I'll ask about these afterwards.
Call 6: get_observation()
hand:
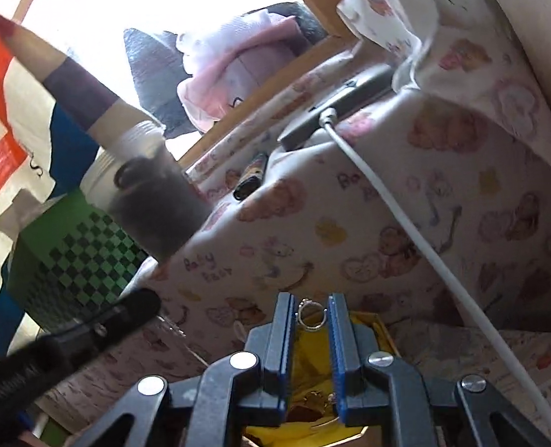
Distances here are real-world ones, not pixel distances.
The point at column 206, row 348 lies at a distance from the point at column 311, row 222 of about 7in.
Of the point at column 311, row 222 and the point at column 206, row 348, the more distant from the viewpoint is the point at column 206, row 348.
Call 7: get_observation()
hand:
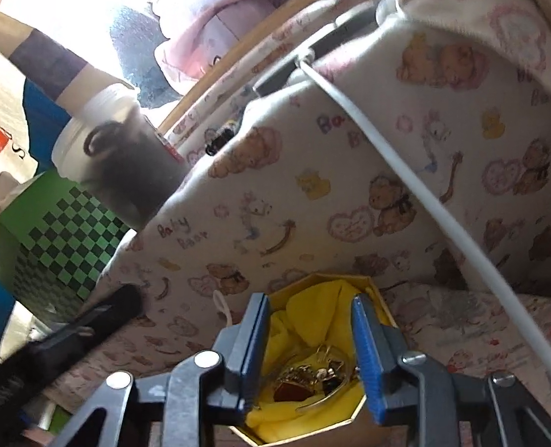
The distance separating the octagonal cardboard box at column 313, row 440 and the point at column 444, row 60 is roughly 7in.
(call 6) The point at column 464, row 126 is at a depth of 5in.
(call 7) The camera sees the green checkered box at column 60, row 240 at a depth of 10in.
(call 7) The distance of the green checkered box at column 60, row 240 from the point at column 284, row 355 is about 10in.
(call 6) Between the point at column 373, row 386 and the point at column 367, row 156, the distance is 5in.
